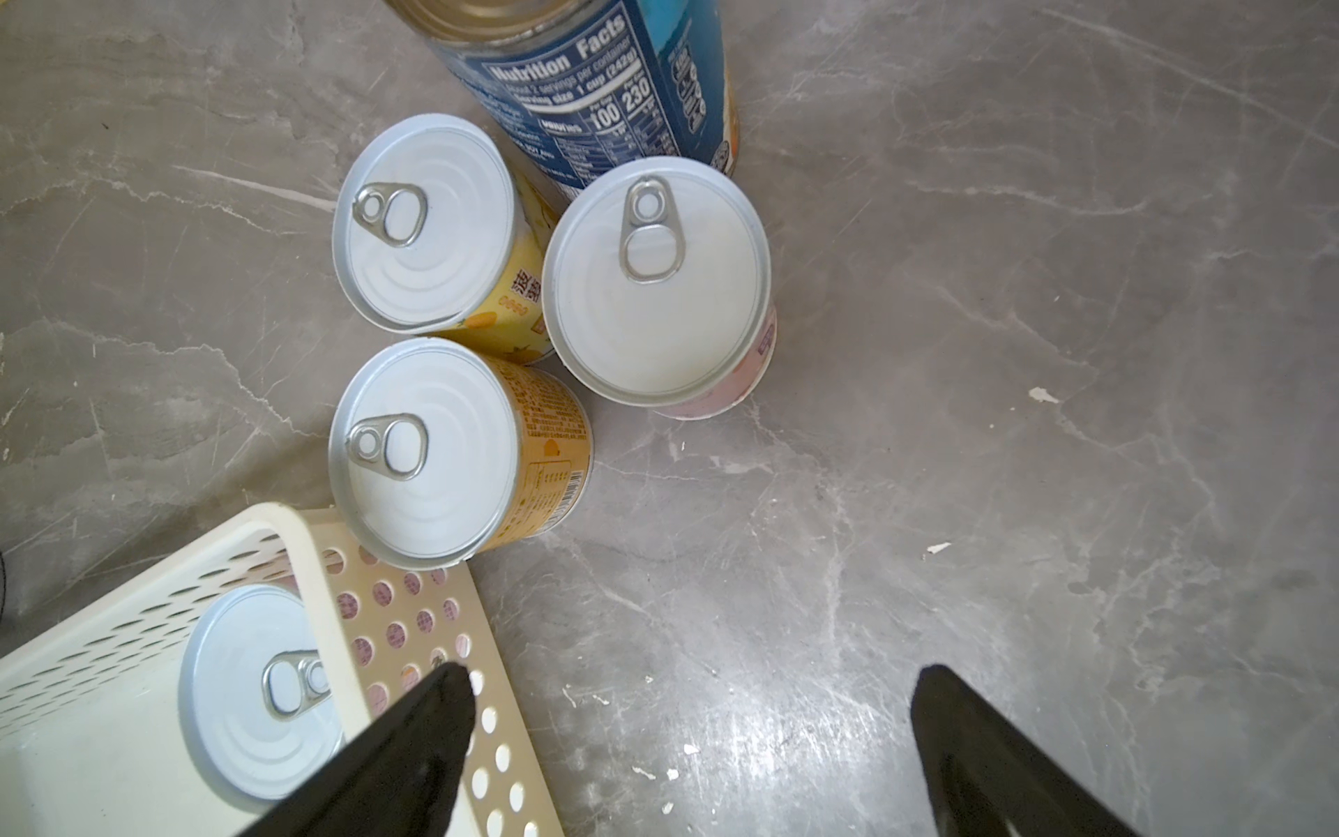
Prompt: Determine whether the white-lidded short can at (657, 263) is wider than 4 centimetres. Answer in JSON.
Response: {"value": true}

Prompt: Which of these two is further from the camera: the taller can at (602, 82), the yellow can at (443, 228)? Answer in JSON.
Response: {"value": "yellow can"}

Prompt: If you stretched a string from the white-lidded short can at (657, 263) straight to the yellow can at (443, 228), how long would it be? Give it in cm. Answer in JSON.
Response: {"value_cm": 8.2}

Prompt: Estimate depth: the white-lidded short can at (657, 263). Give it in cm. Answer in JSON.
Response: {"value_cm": 15.5}

